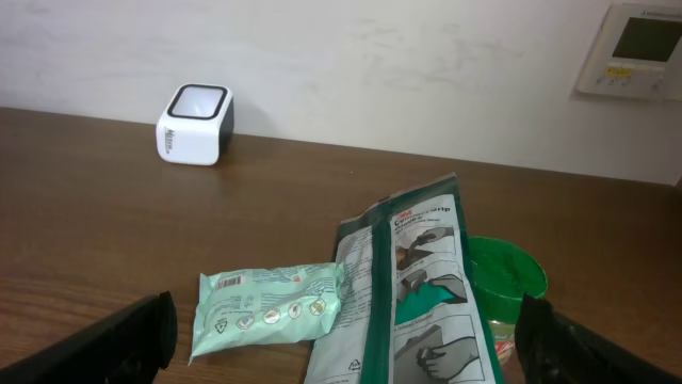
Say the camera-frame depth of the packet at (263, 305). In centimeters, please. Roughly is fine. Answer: Looks like 27 centimeters.
